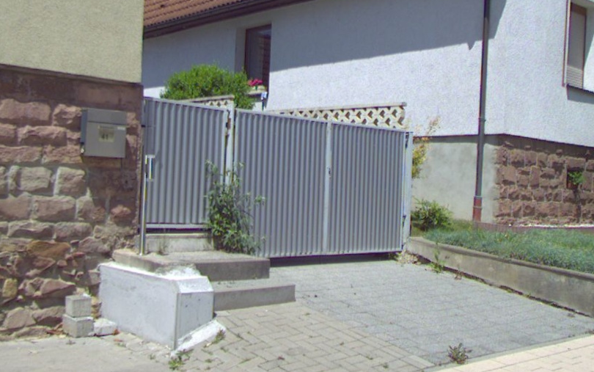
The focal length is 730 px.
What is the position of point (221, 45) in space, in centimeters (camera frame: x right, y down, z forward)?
(-160, -281, 1508)

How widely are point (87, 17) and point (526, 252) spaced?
5.11m

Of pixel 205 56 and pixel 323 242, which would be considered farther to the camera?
pixel 205 56

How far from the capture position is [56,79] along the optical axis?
5668mm

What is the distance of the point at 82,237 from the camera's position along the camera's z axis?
5920 mm

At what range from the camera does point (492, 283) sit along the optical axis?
8.20 meters

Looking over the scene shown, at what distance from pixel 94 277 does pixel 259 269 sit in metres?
1.45

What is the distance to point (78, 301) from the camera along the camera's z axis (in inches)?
224

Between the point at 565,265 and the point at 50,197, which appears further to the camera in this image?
the point at 565,265

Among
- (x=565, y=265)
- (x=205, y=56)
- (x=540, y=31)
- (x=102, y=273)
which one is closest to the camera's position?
(x=102, y=273)

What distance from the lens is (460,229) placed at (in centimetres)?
913

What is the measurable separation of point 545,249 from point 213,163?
3.67m

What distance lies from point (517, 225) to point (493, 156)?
1.42 m

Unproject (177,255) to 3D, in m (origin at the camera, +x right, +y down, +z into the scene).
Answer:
(-1.01, 0.57, 6.10)

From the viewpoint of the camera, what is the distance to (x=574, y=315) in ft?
23.7

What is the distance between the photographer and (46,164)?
5647 mm

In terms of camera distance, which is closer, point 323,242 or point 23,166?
point 23,166

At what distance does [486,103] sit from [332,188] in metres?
3.42

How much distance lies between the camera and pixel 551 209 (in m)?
11.2

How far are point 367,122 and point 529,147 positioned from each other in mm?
3439

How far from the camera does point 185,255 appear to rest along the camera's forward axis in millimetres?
6131

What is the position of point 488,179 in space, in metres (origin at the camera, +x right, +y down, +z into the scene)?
(2.68, -0.09, 10.49)

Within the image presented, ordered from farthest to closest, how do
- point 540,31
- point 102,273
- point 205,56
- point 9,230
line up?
point 205,56, point 540,31, point 102,273, point 9,230
